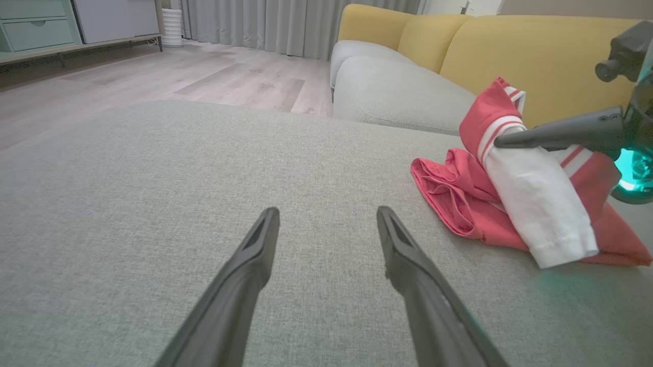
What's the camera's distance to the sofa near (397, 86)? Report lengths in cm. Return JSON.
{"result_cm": 79.3}
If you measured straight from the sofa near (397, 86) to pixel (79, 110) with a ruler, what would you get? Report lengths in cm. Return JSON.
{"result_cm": 145.2}
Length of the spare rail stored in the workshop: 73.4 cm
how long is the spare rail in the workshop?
73.4 cm
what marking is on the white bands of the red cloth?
thin red stripes
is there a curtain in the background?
Yes, a grey curtain hangs at the back of the room.
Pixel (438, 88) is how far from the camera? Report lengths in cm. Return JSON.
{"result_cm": 86.7}
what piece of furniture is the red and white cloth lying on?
on the grey sofa seat
